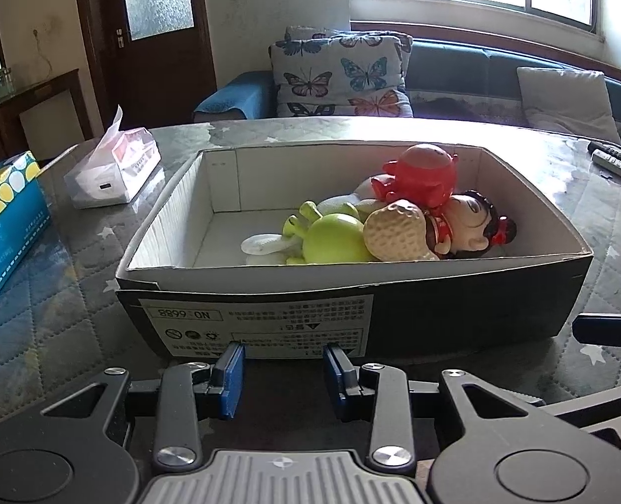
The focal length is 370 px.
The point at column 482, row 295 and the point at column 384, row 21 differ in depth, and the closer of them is the point at column 482, row 295.
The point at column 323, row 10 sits 168.0 centimetres from the camera.
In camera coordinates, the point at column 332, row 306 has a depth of 17.9 centimetres.
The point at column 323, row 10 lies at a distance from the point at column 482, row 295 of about 199.6 centimetres.
